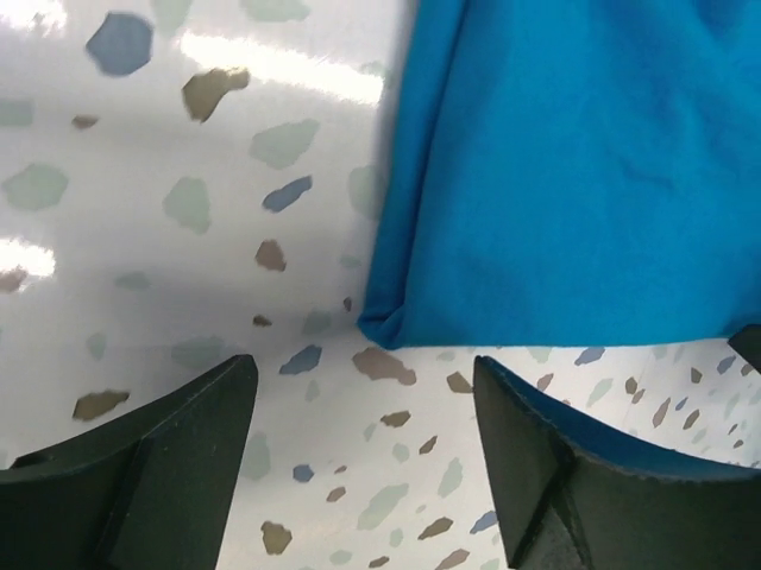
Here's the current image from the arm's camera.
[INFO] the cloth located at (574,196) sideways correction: Right 7.9 centimeters.
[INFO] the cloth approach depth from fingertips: 6.0 centimeters.
